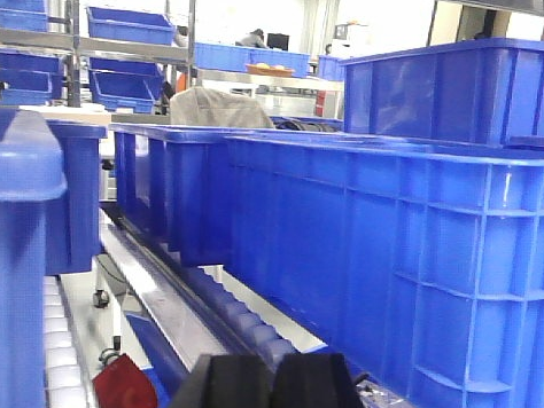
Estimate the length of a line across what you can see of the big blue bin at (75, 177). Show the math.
True size ≈ 17.0 cm
Endpoints: (74, 272), (76, 123)
Apparent size = √((76 - 74)² + (272 - 123)²) = 149 px
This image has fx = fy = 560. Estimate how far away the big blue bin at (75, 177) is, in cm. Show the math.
Distance = focal length · true size / apparent size = 560 · 17.0 / 149 = 63.9 cm
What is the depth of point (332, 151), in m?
0.448
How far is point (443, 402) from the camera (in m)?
0.357
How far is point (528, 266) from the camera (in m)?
0.329
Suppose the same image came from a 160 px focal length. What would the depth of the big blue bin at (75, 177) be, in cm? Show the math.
Distance = focal length · true size / apparent size = 160 · 17.0 / 149 = 18.3 cm
